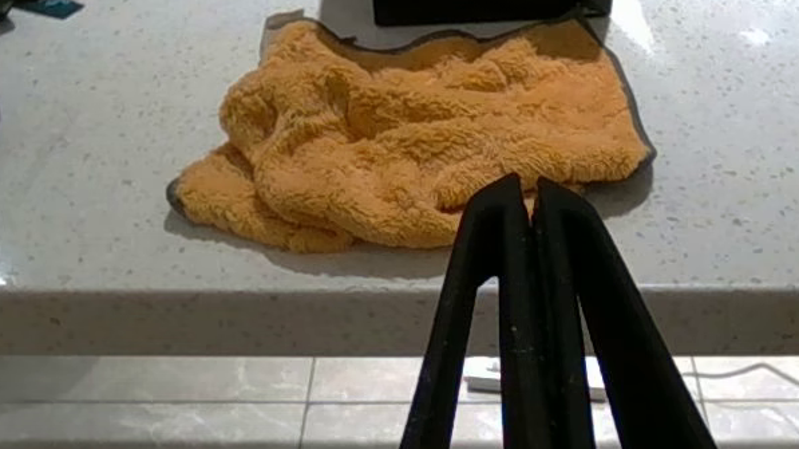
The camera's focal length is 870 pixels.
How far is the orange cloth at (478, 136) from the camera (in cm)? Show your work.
Actual size ~ 18.4 cm
Edges: (228, 136), (643, 136)
Apparent size = 643 - 228 = 415 px
Depth = focal length * actual size / apparent size = 870 * 18.4 / 415 = 38.6 cm
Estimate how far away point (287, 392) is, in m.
1.532
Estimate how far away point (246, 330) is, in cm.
34.0
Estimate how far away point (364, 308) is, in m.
0.332
